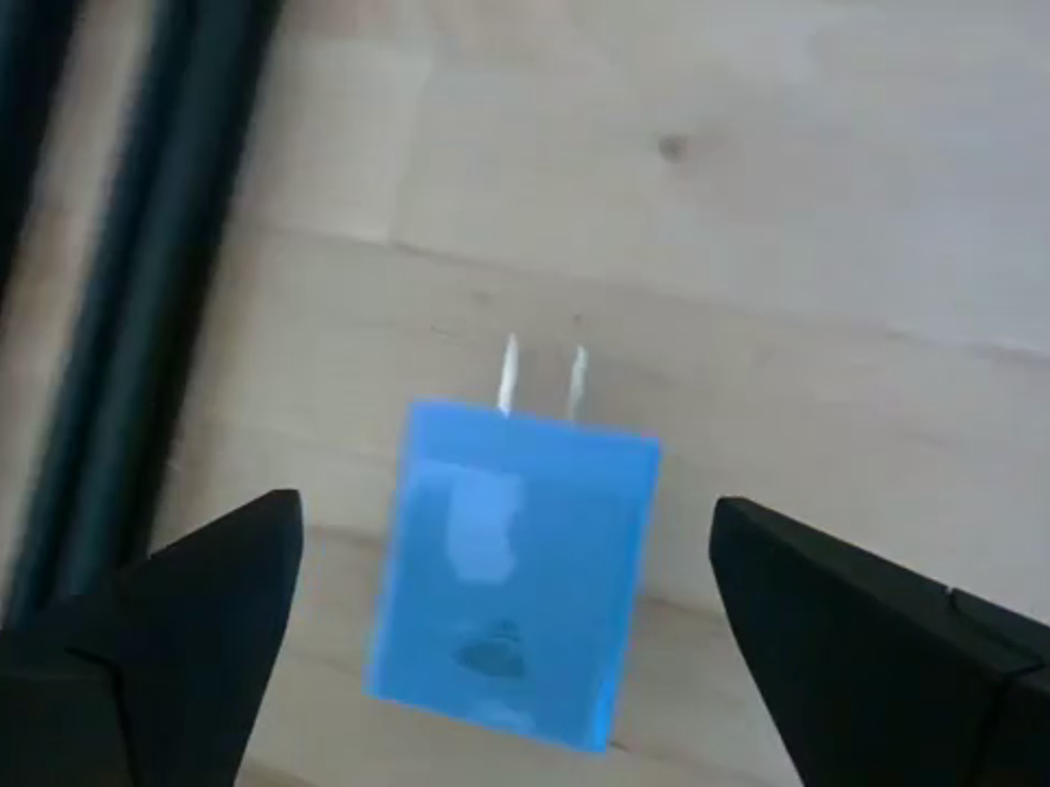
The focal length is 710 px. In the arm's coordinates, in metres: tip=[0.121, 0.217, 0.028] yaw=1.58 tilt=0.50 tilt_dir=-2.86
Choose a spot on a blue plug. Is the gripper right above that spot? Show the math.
Blue plug: pixel (510, 573)
Going straight down, the gripper lands at: (509, 518)
Error right in the picture ≈ 0.000 m
Error up in the picture ≈ -0.010 m
Picture right, in the arm's axes = (cos(yaw), sin(yaw)) = (cos(1.58), sin(1.58)) = (-0.009, 1.000)
Picture up, in the arm's axes = (-sin(yaw), cos(yaw)) = (-1.000, -0.009)
Move = error right · picture right + error up · picture up = 0.000 · (-0.009, 1.000) + (-0.010) · (-1.000, -0.009) = (0.010, 0.000) m
Goal = tip + move = (0.121, 0.217) + (0.010, 0.000) = (0.131, 0.217) m
Length of the move = √(0.010² + 0.000²) = 0.010 m
Lined up (within 0.02 m)? 0.010 < 0.02, so yes
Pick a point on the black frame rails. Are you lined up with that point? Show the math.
Black frame rails: pixel (156, 329)
Going straight down, the gripper lands at: (509, 518)
Error right in the picture ≈ -0.079 m
Error up in the picture ≈ 0.041 m
Picture right, in the arm's axes = (cos(yaw), sin(yaw)) = (cos(1.58), sin(1.58)) = (-0.009, 1.000)
Picture up, in the arm's axes = (-sin(yaw), cos(yaw)) = (-1.000, -0.009)
Move = error right · picture right + error up · picture up = -0.079 · (-0.009, 1.000) + 0.041 · (-1.000, -0.009) = (-0.040, -0.079) m
Goal = tip + move = (0.121, 0.217) + (-0.040, -0.079) = (0.081, 0.138) m
Length of the move = √((-0.040)² + (-0.079)²) = 0.089 m
Lined up (within 0.02 m)? 0.089 ≥ 0.02, so no
